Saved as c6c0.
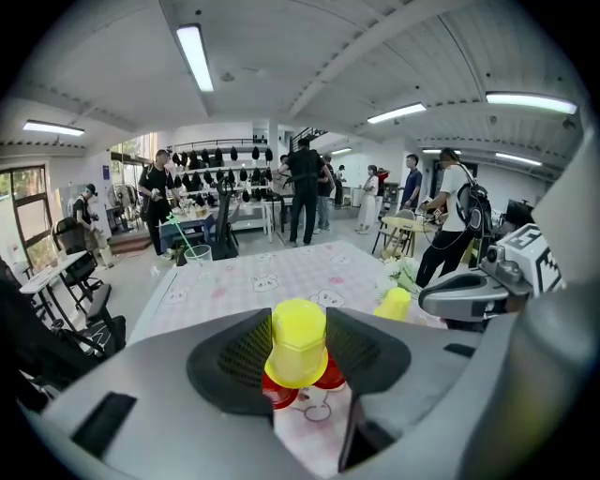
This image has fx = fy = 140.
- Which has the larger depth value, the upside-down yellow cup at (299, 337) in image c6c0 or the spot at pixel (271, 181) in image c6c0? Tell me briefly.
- The spot at pixel (271, 181) in image c6c0 is more distant.
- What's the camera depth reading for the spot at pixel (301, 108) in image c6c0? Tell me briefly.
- Roughly 2.37 m.
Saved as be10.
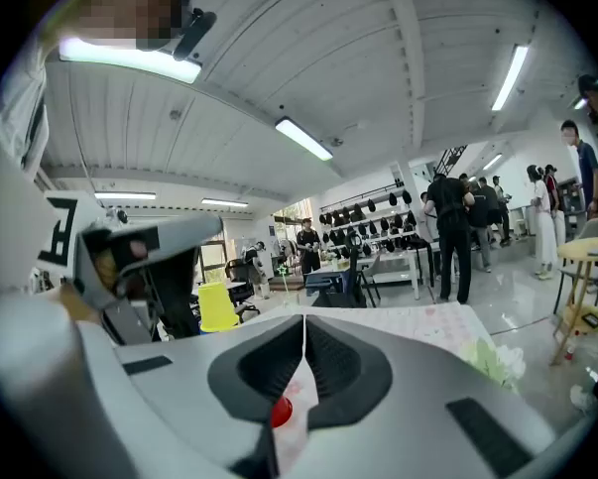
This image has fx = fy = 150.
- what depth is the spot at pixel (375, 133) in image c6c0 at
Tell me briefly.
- About 3.66 m.
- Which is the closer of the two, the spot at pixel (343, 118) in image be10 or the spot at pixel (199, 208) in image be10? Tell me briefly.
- It's the spot at pixel (343, 118) in image be10.
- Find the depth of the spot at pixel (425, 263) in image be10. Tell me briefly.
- It's 1.80 m away.
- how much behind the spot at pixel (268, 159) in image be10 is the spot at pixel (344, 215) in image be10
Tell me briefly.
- The gap is 0.45 m.
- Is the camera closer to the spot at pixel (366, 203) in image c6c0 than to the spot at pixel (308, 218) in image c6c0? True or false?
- False.
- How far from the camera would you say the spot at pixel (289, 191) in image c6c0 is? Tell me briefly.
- Roughly 3.02 m from the viewpoint.
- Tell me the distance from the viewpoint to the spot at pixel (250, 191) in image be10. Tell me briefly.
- About 3.67 m from the camera.
